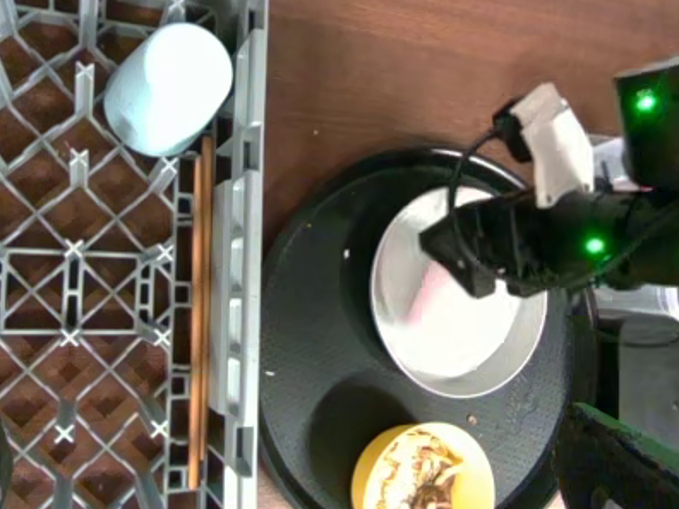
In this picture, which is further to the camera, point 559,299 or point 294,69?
point 559,299

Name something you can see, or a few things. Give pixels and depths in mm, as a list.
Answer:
- blue cup [168, 86]: 326 mm

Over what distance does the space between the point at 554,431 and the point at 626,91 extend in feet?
1.224

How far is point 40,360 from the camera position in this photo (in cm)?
36.7

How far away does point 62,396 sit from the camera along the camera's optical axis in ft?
1.237

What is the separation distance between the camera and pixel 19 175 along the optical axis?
0.374 meters

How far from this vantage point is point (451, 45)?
55.3cm

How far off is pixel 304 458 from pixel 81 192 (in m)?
0.272

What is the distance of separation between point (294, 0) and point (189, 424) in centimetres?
36.5

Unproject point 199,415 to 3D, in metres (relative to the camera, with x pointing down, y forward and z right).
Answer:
(0.117, 0.400, -0.102)

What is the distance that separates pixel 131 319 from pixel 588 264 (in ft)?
1.017

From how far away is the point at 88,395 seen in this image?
386mm

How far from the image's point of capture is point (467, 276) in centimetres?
40.0

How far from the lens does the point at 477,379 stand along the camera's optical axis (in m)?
0.521

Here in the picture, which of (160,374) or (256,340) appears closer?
(256,340)

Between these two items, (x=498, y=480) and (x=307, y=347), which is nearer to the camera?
(x=307, y=347)

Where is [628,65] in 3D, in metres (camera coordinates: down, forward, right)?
(-0.215, 0.657, 0.326)

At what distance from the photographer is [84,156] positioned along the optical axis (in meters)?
0.331
